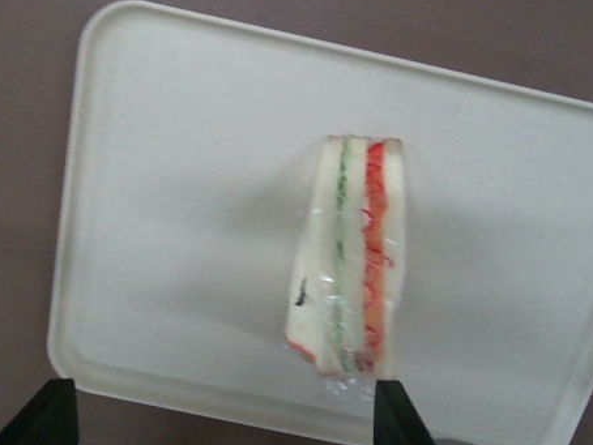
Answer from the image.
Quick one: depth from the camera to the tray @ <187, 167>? Roughly 322 millimeters.
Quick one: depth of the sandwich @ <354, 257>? Roughly 266 millimeters.
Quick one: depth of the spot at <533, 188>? Roughly 335 millimeters.
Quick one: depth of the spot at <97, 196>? Roughly 325 millimeters.
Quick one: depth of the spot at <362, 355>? Roughly 273 millimeters.
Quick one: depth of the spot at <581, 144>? Roughly 328 millimeters.
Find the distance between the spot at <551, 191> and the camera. Roughly 335 millimeters.
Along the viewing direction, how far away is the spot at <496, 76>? Roughly 316 millimeters.
